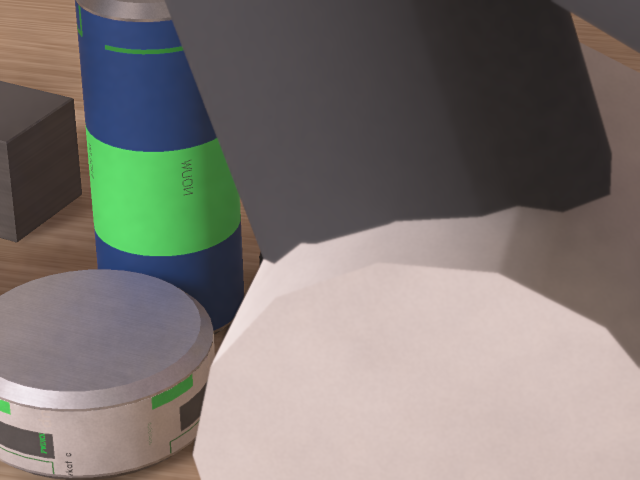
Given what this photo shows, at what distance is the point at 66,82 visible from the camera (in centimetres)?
93.7

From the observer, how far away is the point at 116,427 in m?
0.658

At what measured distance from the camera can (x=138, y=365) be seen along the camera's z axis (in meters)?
0.666

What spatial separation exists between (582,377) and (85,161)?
0.488m

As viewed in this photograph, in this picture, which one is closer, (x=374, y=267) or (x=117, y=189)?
(x=374, y=267)

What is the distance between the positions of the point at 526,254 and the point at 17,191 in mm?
421

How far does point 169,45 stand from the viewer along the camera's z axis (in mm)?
679

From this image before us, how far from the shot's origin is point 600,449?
1.365ft

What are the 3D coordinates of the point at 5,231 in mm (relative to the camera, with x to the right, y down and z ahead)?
(-124, -3, 808)

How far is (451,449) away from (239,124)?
0.081 m

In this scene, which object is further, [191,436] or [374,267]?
[191,436]

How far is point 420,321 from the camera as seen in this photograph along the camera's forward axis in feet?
1.347

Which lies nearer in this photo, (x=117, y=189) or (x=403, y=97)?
(x=403, y=97)

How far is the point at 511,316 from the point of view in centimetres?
40.5

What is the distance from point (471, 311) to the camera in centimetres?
40.7

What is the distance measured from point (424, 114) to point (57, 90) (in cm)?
54.0

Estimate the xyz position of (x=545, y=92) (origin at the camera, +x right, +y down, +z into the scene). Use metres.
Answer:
(0.047, -0.031, 0.424)
